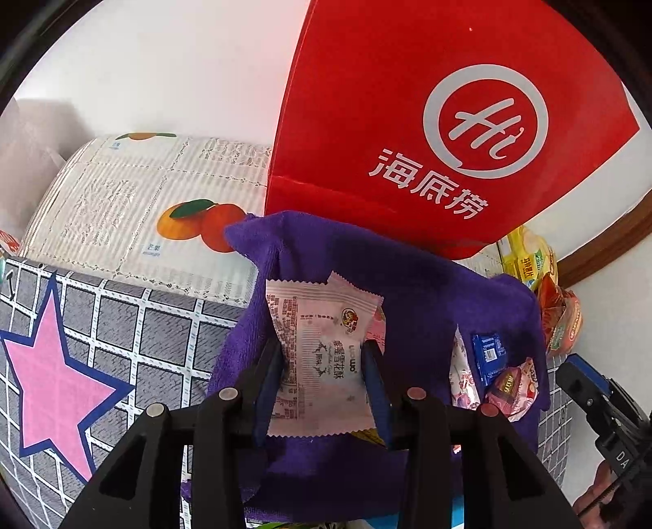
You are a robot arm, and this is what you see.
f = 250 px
Checking: how far is the surface at column 335, row 220 from my camera right now?

184 mm.

Report the depth value at the surface at column 303, row 119.

122 mm.

the depth at the surface at column 265, row 127?

230 mm.

the depth at the surface at column 378, row 127?

121 mm.

Camera distance of the surface at column 527, row 250?

262 mm.

Need depth of the surface at column 201, row 208 from the camera.

197 mm.

Estimate the camera's range to the surface at column 414, row 365.

193 mm.

